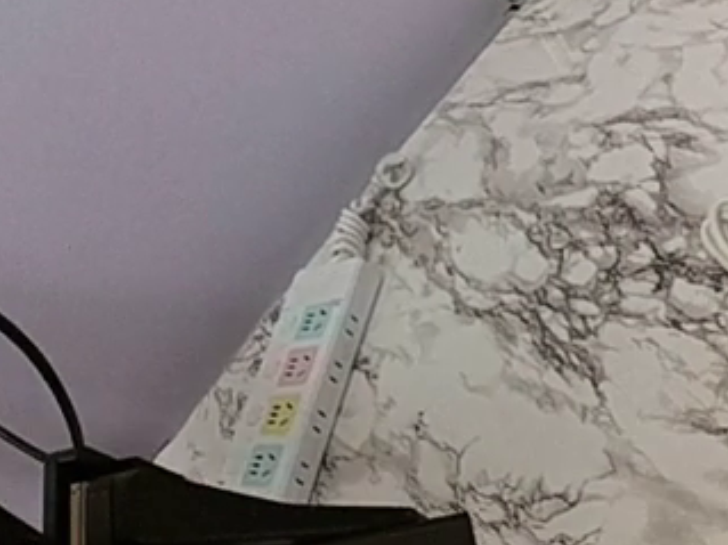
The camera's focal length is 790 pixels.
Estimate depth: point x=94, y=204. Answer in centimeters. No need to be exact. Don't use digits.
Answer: seventy centimetres
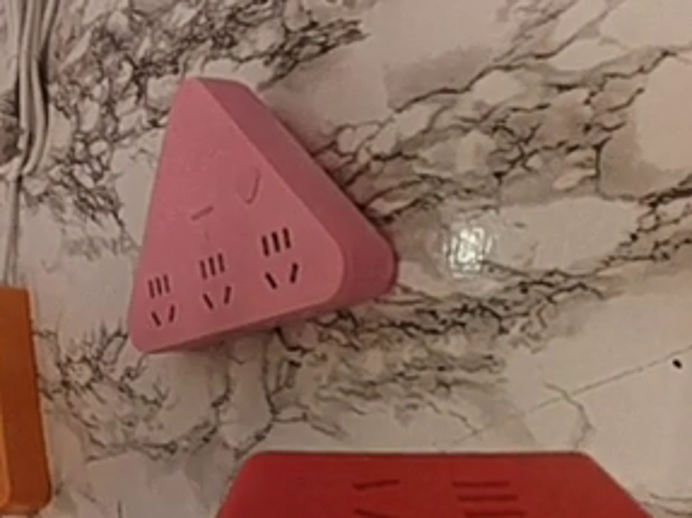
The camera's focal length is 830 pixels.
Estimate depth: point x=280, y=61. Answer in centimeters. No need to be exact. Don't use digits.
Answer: forty-one centimetres
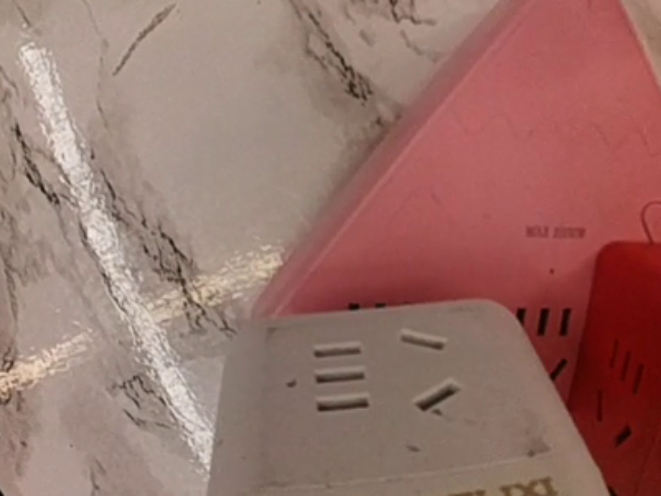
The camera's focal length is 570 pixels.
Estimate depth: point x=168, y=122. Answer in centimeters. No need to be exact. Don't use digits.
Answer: sixteen centimetres
